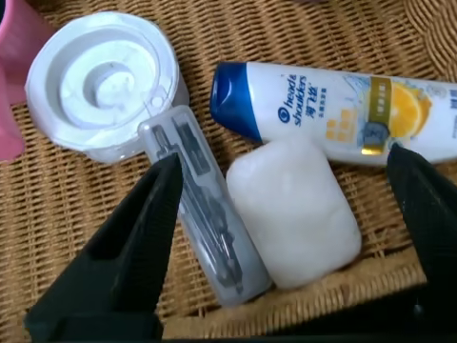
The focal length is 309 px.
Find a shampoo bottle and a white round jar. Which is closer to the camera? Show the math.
Shampoo bottle: pixel (342, 105), depth ≈ 18.8 cm
White round jar: pixel (103, 81), depth ≈ 21.7 cm
Depths: 18.8 < 21.7
Answer: shampoo bottle
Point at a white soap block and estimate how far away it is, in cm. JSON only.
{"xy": [294, 214], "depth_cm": 17.9}
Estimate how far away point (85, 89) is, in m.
0.212
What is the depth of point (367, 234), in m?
0.205
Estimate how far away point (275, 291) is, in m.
0.174
